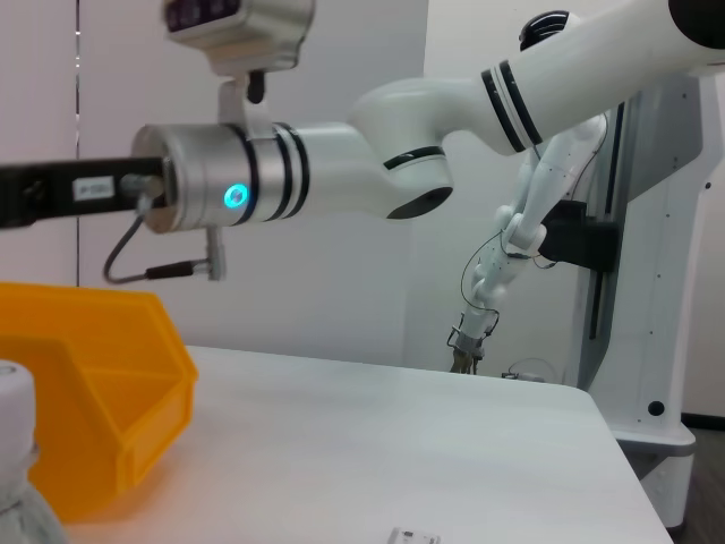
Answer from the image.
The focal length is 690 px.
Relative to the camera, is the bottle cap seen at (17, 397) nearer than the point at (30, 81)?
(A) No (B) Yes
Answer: B
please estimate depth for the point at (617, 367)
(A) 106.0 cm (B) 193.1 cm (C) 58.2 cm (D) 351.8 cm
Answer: B
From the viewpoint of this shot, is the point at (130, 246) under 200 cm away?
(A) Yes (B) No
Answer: A
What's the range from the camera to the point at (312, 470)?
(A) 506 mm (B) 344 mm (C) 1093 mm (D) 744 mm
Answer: A
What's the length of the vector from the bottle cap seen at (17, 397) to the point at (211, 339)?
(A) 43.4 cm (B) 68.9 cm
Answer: B
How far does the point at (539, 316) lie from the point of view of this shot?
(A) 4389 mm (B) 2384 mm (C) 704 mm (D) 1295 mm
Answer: B
